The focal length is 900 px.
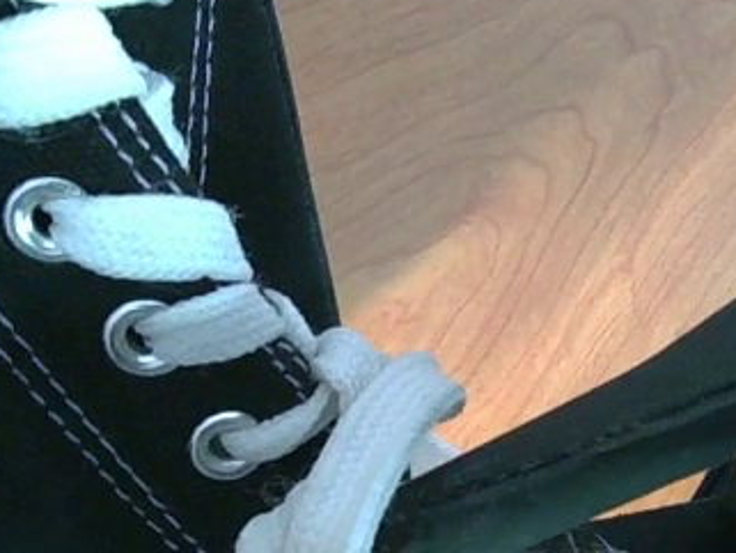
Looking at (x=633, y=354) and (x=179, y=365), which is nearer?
(x=179, y=365)

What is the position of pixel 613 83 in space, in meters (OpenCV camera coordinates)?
(0.073, -0.057, 0.274)

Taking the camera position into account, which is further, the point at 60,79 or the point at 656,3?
the point at 656,3

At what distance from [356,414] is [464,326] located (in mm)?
122

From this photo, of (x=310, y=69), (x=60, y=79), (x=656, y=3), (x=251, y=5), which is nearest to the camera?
(x=60, y=79)

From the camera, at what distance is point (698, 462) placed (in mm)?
100

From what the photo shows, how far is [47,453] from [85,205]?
28 millimetres

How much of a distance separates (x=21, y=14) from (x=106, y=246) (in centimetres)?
2.4

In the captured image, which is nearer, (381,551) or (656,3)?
(381,551)

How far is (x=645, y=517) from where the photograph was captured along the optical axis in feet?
0.401

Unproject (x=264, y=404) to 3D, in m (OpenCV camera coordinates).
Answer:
(-0.012, 0.015, 0.107)

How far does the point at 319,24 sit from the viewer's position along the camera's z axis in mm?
180

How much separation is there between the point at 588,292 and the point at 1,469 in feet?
0.638

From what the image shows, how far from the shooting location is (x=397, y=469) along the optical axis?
0.288 feet

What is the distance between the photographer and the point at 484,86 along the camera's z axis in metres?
0.223

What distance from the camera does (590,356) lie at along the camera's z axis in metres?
0.257

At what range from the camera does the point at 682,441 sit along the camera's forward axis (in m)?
0.097

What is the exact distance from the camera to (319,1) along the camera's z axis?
0.180m

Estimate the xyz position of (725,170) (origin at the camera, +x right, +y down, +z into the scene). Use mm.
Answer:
(133, -39, 342)

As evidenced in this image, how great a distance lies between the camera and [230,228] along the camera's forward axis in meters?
0.100

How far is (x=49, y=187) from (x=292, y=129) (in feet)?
0.170

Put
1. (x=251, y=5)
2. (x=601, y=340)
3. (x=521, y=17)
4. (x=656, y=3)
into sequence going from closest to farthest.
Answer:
(x=251, y=5), (x=521, y=17), (x=601, y=340), (x=656, y=3)

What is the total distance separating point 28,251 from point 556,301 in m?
0.174
